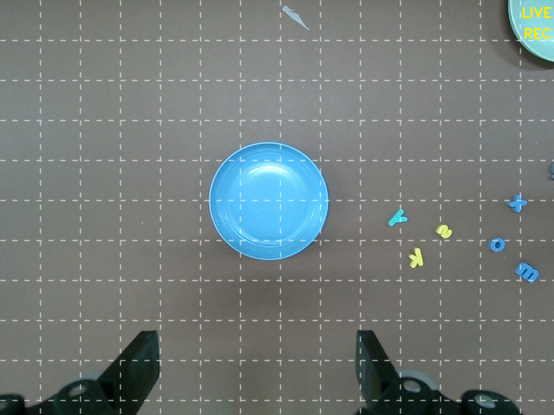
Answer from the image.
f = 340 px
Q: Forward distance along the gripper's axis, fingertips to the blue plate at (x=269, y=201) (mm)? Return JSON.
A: {"value_mm": 416}
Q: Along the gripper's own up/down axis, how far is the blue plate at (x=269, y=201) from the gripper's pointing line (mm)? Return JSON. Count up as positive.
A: {"up_mm": 43}
